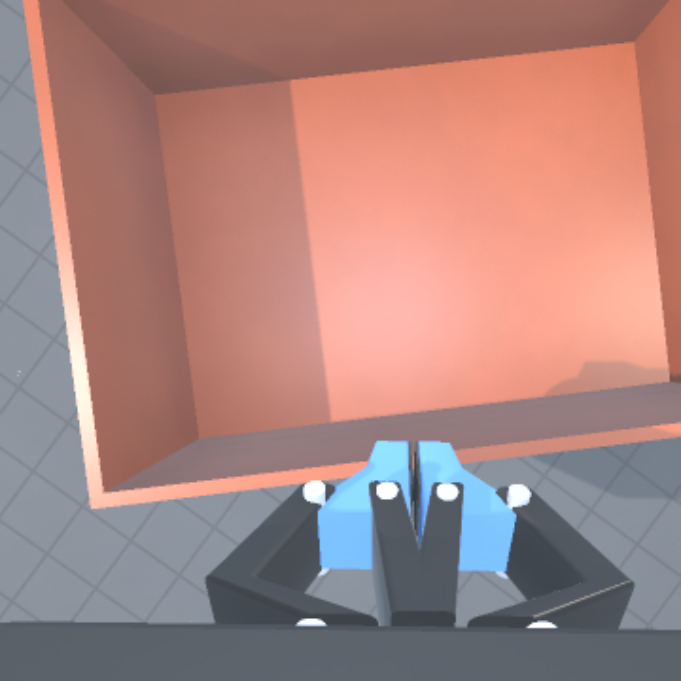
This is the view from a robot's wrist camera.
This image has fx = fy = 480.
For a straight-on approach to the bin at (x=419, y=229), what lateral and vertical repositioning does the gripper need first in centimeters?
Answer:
Right by 0.7 cm; up by 2.9 cm.
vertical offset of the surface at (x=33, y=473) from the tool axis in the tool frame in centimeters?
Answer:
Down by 7.3 cm.
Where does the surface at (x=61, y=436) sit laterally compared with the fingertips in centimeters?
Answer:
Left by 16.0 cm.
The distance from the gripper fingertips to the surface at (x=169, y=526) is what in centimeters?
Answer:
16.1 cm.
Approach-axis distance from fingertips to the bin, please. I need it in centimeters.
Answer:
12.7 cm.
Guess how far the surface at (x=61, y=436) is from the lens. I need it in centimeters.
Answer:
22.4 cm.
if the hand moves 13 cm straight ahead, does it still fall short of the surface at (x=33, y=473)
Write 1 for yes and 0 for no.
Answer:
0
